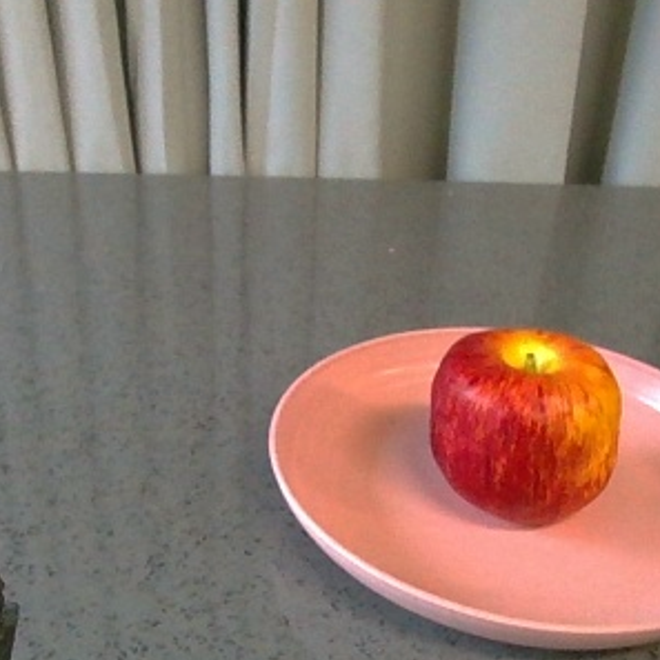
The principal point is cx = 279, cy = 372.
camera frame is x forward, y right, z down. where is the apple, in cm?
(30.4, 8.4, 1.5)
